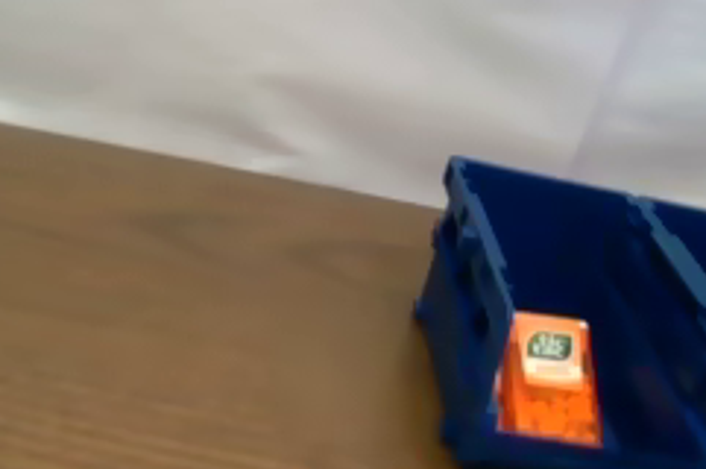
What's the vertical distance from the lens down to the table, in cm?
24.5 centimetres

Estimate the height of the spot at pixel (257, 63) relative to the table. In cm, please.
7.4 centimetres

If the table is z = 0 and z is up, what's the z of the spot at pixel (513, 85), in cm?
9.3 centimetres

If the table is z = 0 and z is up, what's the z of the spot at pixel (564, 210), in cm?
7.2 centimetres

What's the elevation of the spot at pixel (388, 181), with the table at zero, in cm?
1.7 centimetres

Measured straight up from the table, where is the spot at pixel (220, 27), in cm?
9.2 centimetres

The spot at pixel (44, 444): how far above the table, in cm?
0.0 centimetres

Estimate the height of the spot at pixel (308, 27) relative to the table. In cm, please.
10.2 centimetres

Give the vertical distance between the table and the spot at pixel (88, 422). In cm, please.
0.0 centimetres

